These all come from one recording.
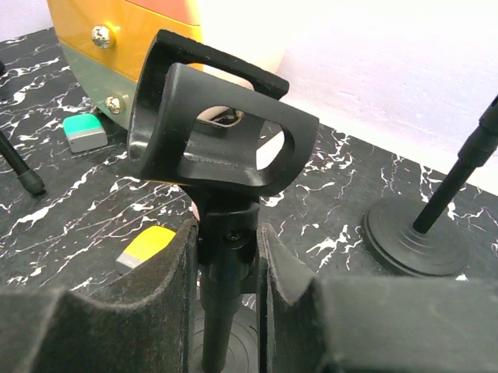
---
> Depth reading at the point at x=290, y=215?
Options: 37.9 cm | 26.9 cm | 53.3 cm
37.9 cm
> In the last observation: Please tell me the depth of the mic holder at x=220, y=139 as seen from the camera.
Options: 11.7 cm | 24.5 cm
11.7 cm
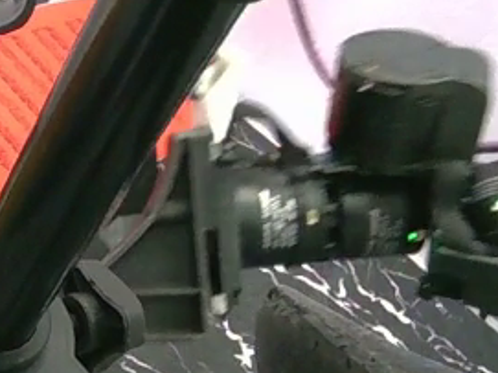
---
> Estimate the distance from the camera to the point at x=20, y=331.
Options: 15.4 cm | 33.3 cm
15.4 cm
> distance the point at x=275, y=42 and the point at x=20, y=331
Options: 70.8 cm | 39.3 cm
70.8 cm
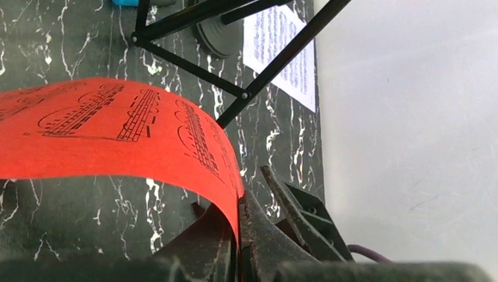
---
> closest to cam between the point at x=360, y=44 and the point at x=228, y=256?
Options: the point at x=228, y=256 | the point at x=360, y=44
the point at x=228, y=256
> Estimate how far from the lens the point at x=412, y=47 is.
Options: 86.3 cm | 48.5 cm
86.3 cm
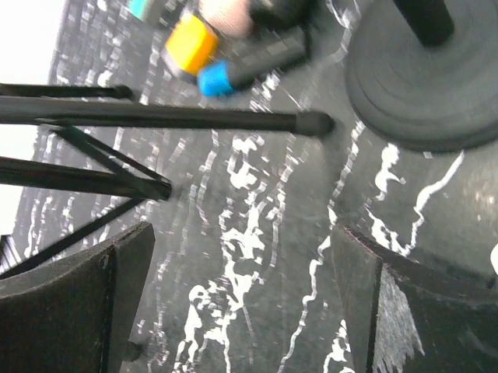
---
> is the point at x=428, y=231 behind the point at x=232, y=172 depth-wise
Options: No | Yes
No
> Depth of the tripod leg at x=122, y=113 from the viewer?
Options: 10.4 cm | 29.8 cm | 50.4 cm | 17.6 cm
17.6 cm
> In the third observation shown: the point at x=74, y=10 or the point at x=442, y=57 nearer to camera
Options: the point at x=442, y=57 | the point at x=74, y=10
the point at x=74, y=10
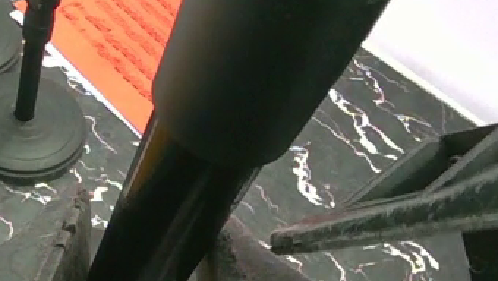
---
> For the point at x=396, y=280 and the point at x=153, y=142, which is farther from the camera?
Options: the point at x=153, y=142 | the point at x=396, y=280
the point at x=396, y=280
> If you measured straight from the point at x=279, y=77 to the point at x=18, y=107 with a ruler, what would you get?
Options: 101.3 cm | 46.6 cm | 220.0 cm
46.6 cm
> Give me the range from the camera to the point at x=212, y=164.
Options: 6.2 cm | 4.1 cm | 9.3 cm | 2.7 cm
9.3 cm
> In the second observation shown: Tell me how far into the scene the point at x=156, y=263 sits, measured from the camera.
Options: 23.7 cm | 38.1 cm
38.1 cm
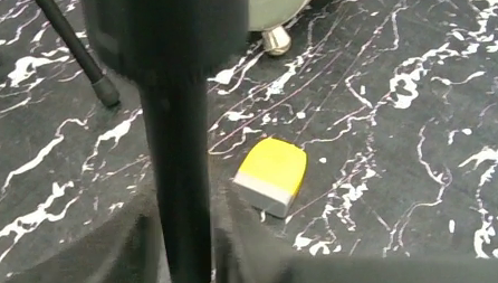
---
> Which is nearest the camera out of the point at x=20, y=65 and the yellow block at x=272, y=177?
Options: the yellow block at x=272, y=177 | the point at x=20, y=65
the yellow block at x=272, y=177
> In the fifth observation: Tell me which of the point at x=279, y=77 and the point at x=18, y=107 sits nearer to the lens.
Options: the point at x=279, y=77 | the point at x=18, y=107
the point at x=279, y=77
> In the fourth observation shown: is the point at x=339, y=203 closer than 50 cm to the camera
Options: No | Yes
Yes
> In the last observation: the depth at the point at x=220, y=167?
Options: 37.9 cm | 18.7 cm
37.9 cm
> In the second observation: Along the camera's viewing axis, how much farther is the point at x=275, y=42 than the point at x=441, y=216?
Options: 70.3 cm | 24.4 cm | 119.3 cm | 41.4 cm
41.4 cm
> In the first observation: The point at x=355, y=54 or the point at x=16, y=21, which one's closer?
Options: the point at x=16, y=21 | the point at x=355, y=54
the point at x=355, y=54
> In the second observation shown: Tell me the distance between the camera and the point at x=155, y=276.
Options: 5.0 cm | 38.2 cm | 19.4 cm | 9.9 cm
38.2 cm
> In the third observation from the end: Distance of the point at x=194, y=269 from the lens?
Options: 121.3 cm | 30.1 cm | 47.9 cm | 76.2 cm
30.1 cm
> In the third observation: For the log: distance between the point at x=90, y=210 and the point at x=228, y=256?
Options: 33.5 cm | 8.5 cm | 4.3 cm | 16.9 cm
33.5 cm
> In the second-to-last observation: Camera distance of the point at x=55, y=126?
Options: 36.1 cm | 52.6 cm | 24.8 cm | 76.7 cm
52.6 cm
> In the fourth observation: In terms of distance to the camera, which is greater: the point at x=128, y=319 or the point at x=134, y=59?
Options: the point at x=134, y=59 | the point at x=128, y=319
the point at x=134, y=59
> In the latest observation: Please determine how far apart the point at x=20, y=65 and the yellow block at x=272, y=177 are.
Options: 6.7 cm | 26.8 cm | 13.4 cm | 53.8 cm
26.8 cm
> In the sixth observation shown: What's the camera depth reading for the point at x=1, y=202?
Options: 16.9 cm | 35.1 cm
35.1 cm
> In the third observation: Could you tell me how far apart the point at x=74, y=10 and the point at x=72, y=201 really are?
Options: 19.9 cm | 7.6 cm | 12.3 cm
19.9 cm
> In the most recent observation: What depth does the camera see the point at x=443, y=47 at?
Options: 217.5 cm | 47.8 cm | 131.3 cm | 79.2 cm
47.8 cm
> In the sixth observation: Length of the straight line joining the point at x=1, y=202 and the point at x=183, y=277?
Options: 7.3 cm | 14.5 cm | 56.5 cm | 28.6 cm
28.6 cm
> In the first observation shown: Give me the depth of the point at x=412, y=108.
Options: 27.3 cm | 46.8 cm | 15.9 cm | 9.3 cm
46.8 cm
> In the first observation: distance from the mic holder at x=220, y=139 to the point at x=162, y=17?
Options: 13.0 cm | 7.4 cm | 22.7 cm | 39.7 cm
22.7 cm
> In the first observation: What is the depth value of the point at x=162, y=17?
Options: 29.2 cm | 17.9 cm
29.2 cm
